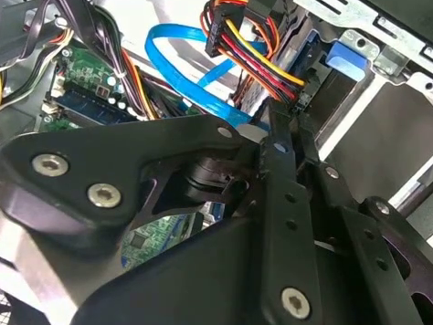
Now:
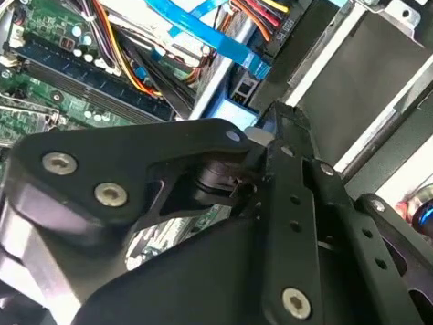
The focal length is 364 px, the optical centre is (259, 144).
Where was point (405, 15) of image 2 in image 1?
[428, 87]
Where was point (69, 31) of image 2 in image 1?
[105, 80]
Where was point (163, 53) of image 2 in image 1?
[189, 105]
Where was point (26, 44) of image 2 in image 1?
[66, 93]
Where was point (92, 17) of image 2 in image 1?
[123, 74]
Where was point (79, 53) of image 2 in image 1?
[113, 101]
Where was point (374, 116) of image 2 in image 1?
[398, 187]
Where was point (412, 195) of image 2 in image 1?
out of view
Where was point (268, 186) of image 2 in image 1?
on the gripper
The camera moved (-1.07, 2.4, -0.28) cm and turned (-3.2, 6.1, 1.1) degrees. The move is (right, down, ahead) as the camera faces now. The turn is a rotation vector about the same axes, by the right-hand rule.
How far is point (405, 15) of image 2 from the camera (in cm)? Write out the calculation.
Same point in image 1: (428, 87)
Lens distortion: small
Without the rotation = (428, 87) rotated by (3.2, -6.1, -1.1) degrees = (383, 66)
Parallax in y = 66 − 15 = 51 px
Pixels from centre = 66 − 144 = -78 px
Depth = (focal length × move down − pixels from centre × move ahead) ÷ parallax = (364 × 2.4 − (-78) × (-0.28)) ÷ 51 = (873.6 − 21.84) ÷ 51 = 851.76 ÷ 51 = 16.7 cm
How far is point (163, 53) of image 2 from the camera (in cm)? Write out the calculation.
Same point in image 1: (189, 105)
Lens distortion: small
Without the rotation = (189, 105) rotated by (3.2, -6.1, -1.1) degrees = (146, 85)
Parallax in y = 85 − 53 = 32 px
Pixels from centre = 85 − 144 = -59 px
Depth = (focal length × move down − pixels from centre × move ahead) ÷ parallax = (364 × 2.4 − (-59) × (-0.28)) ÷ 32 = (873.6 − 16.52) ÷ 32 = 857.08 ÷ 32 = 26.8 cm
